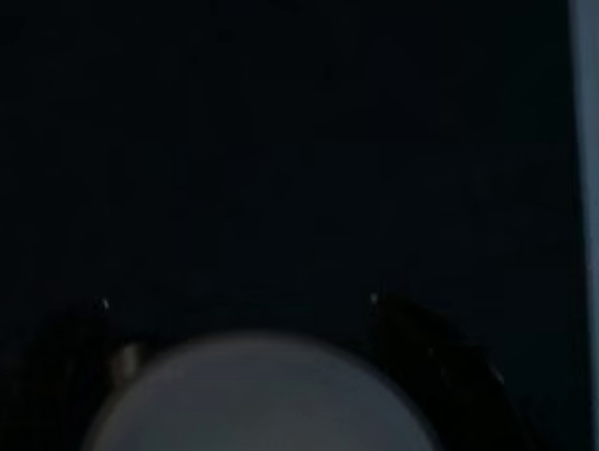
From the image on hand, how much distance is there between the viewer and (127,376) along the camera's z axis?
0.080 m

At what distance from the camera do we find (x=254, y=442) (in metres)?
0.075

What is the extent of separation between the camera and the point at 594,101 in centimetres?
71.6

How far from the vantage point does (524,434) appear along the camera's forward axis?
0.263ft

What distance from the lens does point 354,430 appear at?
7.8cm

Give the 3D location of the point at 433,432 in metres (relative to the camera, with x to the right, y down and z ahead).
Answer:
(0.013, 0.021, 0.082)

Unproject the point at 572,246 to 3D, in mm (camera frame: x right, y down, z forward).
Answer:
(233, 18, 729)

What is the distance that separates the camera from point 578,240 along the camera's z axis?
73.0cm

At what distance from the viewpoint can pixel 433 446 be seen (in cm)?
8.0

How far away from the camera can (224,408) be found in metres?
0.077

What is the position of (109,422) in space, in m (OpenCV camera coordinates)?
(-0.018, 0.019, 0.075)

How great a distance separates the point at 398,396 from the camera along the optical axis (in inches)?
3.21
